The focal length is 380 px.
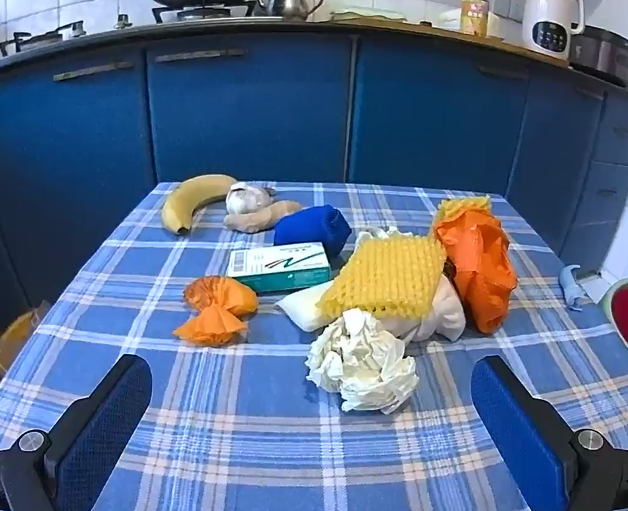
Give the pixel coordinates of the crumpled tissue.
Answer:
(361, 362)

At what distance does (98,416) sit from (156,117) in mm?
649

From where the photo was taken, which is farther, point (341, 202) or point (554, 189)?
point (554, 189)

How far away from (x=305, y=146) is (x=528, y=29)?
82.7 cm

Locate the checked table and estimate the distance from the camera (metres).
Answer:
(299, 505), 0.178 metres

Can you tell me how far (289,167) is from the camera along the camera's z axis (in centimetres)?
73.1

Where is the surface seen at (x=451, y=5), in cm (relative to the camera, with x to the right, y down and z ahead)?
(49.3, -88.6, 108.1)

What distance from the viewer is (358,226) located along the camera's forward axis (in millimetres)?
448

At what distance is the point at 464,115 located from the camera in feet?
2.517

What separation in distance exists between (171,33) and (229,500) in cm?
65.9

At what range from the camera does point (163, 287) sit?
0.340m

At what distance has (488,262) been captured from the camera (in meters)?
0.298

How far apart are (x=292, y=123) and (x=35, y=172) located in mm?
519

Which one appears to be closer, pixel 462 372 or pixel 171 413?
pixel 171 413

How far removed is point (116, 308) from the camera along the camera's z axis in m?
0.309

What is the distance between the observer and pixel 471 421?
225 mm

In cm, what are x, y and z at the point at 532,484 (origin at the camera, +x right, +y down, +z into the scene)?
(5.0, 5.3, 6.5)

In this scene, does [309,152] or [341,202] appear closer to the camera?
[341,202]

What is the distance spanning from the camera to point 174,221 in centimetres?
40.8
